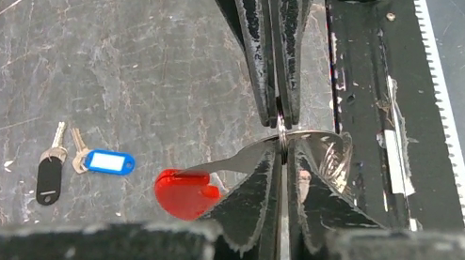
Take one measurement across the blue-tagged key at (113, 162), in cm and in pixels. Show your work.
Real span ≈ 4.8 cm
Endpoints: (85, 158), (134, 166)
Span in the image = √((134 - 85)² + (166 - 158)²) = 50 px
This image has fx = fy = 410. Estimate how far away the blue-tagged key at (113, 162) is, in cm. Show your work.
Depth = focal length · real span / span in the image = 410 · 4.8 / 50 = 39.4 cm
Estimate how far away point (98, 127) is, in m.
0.424
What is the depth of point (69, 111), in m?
0.432
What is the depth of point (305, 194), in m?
0.096
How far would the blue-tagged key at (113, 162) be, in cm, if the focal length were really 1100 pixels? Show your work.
Depth = focal length · real span / span in the image = 1100 · 4.8 / 50 = 105.6 cm
